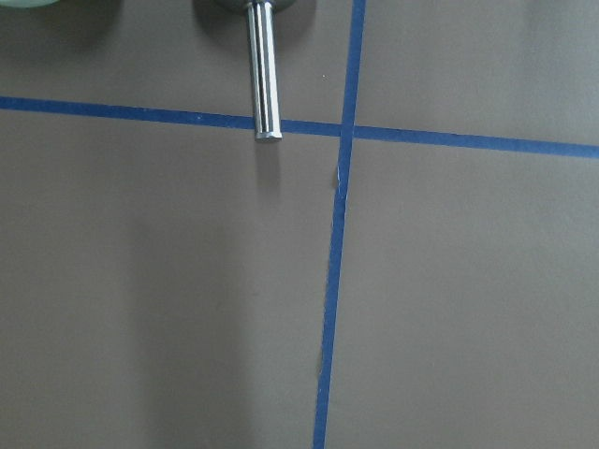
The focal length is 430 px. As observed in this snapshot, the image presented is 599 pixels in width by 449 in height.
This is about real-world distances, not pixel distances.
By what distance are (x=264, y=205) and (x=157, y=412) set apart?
0.195m

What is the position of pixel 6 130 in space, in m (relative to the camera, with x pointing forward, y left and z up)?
(0.343, 0.234, 0.074)

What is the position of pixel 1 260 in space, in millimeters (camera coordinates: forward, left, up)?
(350, 243, -30)

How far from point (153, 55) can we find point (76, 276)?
18.8cm

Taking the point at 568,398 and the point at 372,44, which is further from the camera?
the point at 568,398

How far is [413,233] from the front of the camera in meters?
0.352

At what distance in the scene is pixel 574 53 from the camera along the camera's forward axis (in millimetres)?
342

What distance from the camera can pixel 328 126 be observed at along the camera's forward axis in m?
0.345

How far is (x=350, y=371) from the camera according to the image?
1.180 feet

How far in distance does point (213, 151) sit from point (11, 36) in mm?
181

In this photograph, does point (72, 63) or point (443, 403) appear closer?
point (72, 63)

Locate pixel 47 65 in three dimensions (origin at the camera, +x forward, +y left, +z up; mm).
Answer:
(339, 199, 124)

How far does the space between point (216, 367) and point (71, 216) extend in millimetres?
170

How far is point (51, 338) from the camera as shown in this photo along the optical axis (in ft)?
1.166

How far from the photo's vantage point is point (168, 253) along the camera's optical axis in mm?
351

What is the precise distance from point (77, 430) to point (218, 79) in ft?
1.026

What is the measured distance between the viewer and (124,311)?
0.354 meters

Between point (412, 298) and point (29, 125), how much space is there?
33.7cm

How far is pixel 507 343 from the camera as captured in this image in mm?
359

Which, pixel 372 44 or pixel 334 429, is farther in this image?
pixel 334 429

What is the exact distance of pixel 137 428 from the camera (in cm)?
36.1
